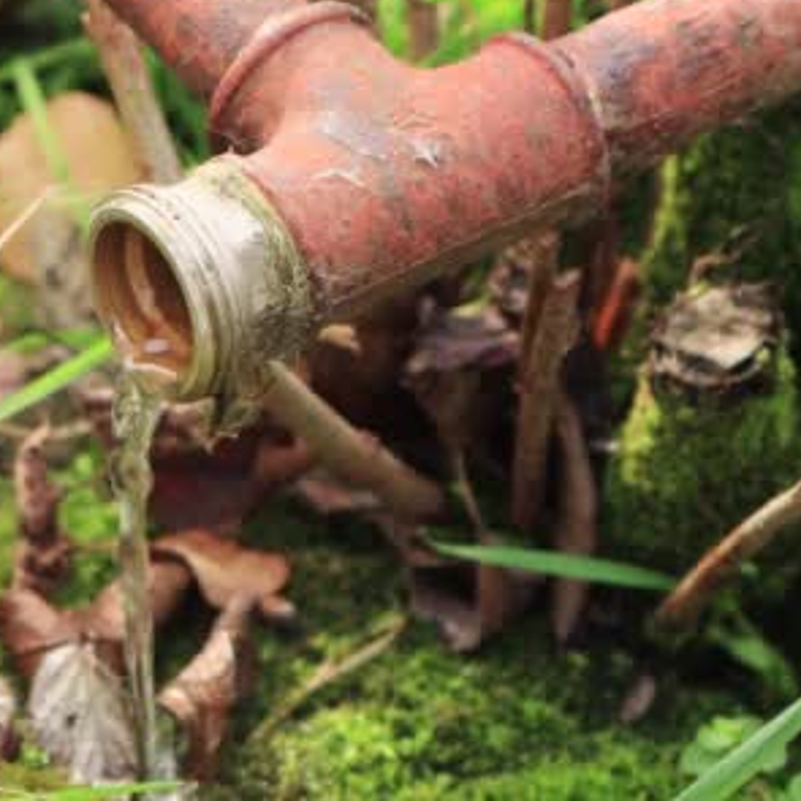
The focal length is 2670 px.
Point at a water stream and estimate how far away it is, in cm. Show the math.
Pixel: (134, 541)
Endpoints: (134, 362), (145, 775)
Size in pixels = √((145 − 134)² + (775 − 362)²) = 413 px
Physical size ≈ 8.8 cm
Depth = focal length × physical size / size in pixels = 2670 × 8.8 / 413 = 56.9 cm
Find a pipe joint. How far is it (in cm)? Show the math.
Pixel: (199, 281)
Endpoints: (134, 185), (259, 378)
Size in pixels = √((259 − 134)² + (378 − 185)²) = 230 px
Physical size ≈ 4.2 cm
Depth = focal length × physical size / size in pixels = 2670 × 4.2 / 230 = 48.8 cm
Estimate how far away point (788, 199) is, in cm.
61.3
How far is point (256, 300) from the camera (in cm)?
48.9
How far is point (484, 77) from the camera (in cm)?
52.0
